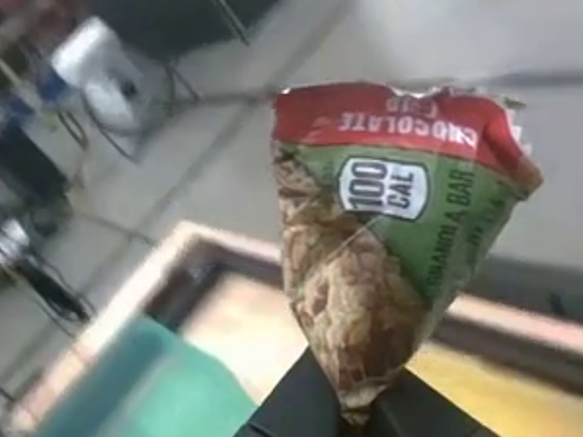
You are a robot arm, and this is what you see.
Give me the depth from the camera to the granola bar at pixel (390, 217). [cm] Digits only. 8.6
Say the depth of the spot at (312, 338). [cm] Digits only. 8.8
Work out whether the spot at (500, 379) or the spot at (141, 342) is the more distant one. spot at (141, 342)
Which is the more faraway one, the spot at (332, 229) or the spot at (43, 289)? spot at (43, 289)
